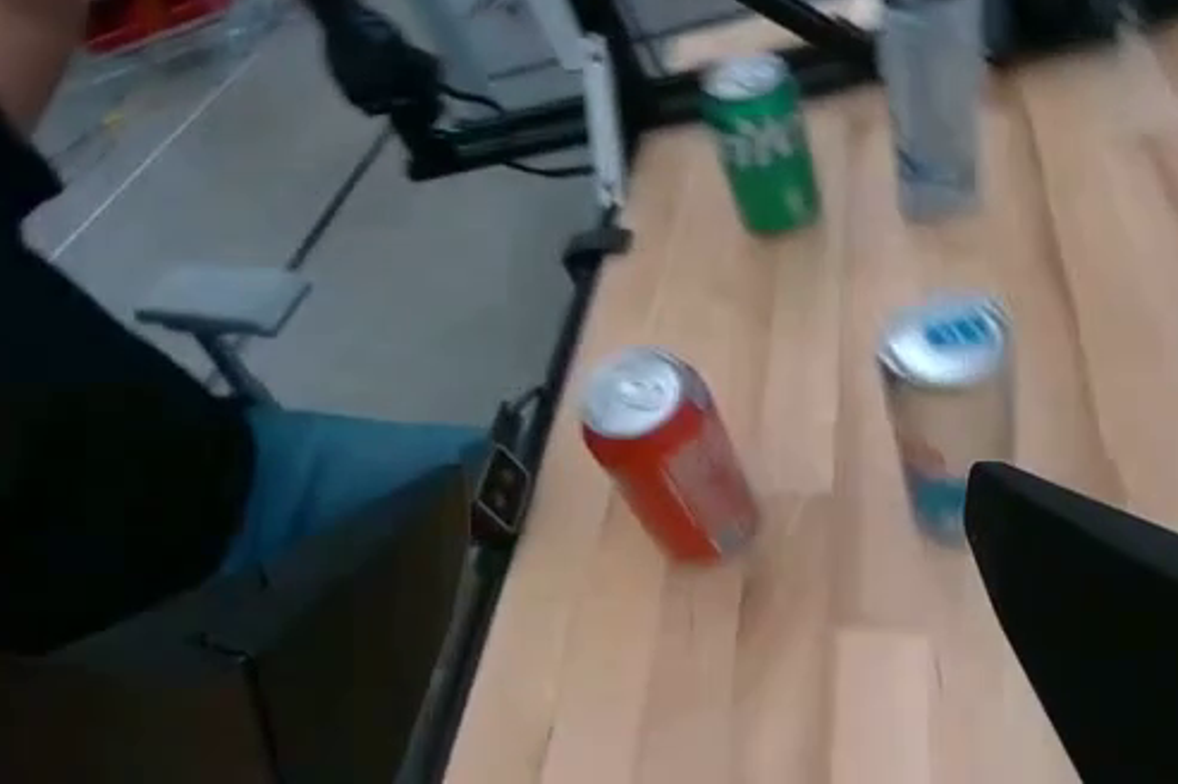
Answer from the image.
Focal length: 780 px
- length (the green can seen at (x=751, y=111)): 4.9 inches.
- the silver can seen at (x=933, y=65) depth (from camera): 18.3 inches.
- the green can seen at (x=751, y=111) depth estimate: 20.2 inches.
